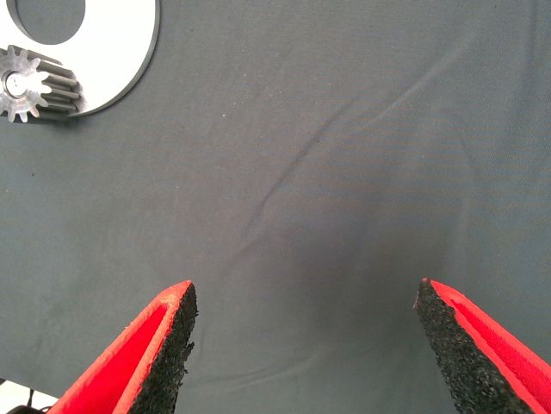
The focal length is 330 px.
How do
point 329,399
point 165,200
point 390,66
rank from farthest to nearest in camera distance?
point 329,399 > point 165,200 > point 390,66

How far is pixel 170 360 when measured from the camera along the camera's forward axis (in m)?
0.07

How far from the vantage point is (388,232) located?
0.23 meters

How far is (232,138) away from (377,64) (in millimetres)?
104

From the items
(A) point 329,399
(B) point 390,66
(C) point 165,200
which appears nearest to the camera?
(B) point 390,66

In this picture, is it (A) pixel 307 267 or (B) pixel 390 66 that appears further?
(A) pixel 307 267

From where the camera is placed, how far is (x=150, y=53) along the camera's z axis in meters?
0.21

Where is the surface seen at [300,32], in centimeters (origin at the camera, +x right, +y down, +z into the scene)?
(1.4, -11.3, 20.7)

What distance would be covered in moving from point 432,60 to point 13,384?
1.291 ft

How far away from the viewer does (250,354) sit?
25.0cm

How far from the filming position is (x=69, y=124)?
0.728 ft

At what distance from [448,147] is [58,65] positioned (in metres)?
0.25

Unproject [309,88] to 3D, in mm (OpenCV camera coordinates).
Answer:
(20, -80, 214)

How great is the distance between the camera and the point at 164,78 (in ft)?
0.70

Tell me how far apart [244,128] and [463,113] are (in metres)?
0.14

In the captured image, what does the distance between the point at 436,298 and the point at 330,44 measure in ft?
0.58

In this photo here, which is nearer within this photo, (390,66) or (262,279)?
(390,66)

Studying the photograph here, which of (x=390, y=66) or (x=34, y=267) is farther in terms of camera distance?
(x=34, y=267)

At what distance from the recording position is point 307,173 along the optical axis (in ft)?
0.73

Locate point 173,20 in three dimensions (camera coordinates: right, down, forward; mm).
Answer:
(-67, -122, 208)

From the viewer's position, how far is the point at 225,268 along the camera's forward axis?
0.780ft

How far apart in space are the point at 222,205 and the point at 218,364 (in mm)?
123

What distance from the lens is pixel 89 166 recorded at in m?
0.23
